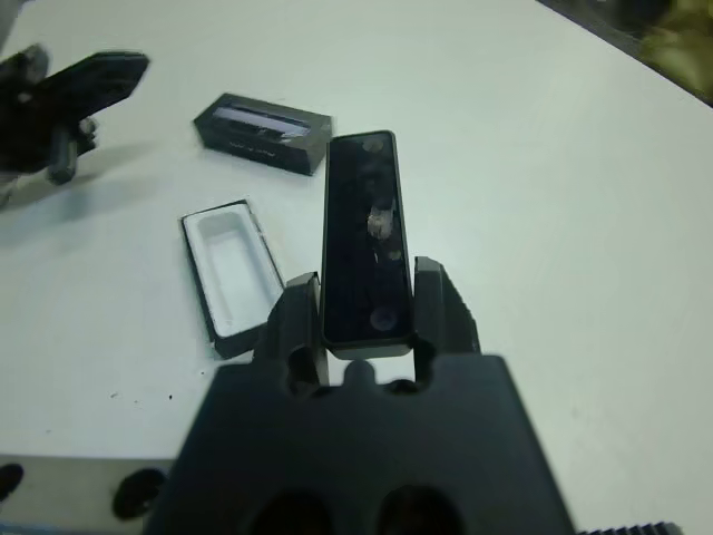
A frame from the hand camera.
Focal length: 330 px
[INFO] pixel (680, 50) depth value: 158 centimetres
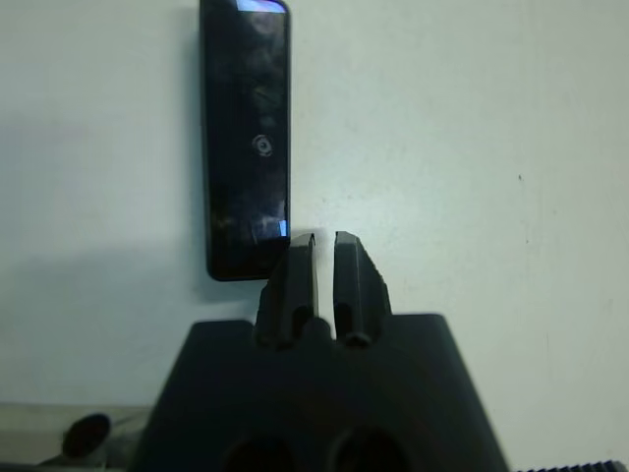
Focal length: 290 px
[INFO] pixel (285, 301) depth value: 8 centimetres
